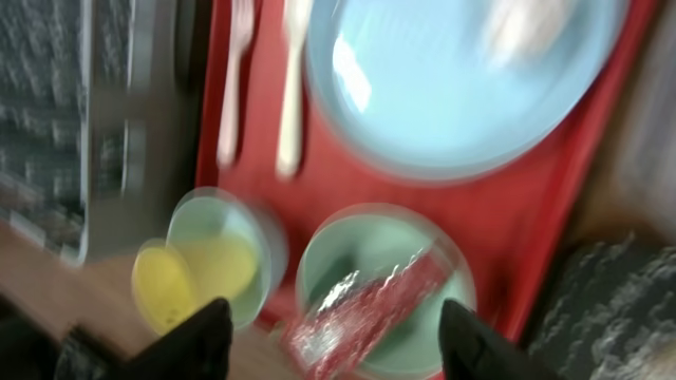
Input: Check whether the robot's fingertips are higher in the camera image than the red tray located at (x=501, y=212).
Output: no
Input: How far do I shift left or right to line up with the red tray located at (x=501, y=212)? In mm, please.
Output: right by 111 mm
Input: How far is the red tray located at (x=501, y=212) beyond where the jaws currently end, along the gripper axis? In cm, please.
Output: 13.2 cm
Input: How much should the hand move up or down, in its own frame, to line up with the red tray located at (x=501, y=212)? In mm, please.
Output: down by 39 mm
